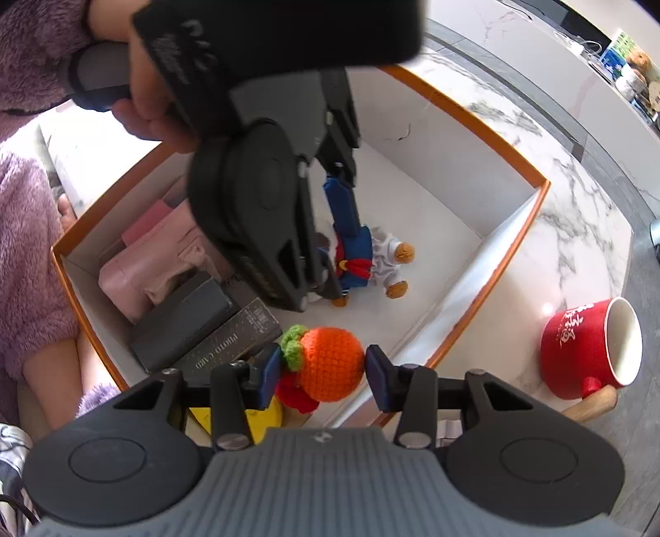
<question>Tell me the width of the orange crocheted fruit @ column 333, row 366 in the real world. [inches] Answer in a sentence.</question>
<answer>To fit around the orange crocheted fruit @ column 333, row 366, the fingers should spread 1.0 inches.</answer>
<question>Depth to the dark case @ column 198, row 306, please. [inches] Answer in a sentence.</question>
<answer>In camera coordinates, the dark case @ column 198, row 306 has a depth of 7.9 inches.</answer>
